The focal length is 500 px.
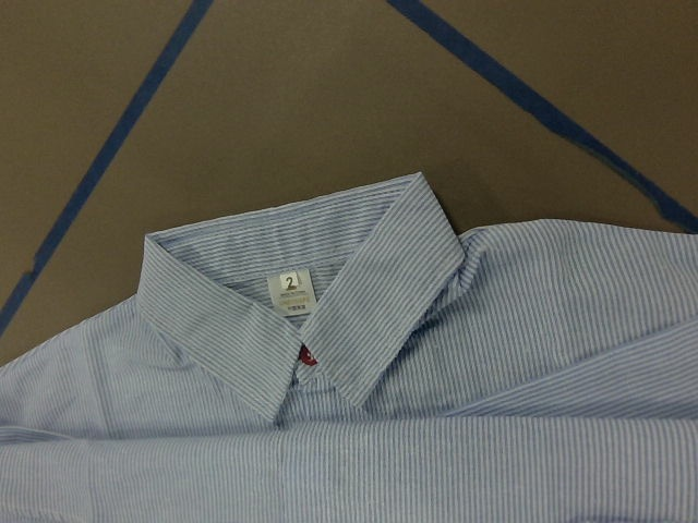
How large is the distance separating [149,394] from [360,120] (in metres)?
0.204

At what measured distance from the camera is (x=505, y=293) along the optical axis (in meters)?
0.255

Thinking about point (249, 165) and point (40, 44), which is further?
point (40, 44)

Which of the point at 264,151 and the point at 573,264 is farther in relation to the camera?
the point at 264,151

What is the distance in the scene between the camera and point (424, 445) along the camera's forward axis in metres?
0.263

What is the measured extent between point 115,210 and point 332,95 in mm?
149

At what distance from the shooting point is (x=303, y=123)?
10.79 inches

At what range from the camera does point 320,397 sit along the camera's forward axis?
0.284 meters

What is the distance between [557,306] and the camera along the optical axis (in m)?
0.249

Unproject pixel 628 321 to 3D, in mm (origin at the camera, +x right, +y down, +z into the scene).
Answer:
(134, 30, 242)

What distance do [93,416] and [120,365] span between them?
4.2cm

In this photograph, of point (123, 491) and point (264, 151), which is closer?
point (264, 151)

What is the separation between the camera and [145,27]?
0.955ft

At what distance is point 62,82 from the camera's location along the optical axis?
30.7 cm

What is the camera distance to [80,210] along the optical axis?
31.1cm

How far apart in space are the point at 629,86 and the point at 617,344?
0.122 m

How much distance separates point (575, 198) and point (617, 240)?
0.091 ft

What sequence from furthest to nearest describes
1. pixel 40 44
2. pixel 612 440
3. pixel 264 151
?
1. pixel 40 44
2. pixel 264 151
3. pixel 612 440

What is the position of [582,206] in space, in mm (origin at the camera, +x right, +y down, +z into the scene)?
(112, -26, 243)

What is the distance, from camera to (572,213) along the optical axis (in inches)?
9.63

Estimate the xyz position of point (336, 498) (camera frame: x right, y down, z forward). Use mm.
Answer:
(-8, 131, 277)

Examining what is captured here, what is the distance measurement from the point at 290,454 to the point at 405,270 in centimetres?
12.0

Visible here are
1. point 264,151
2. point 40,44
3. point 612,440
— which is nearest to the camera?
point 612,440
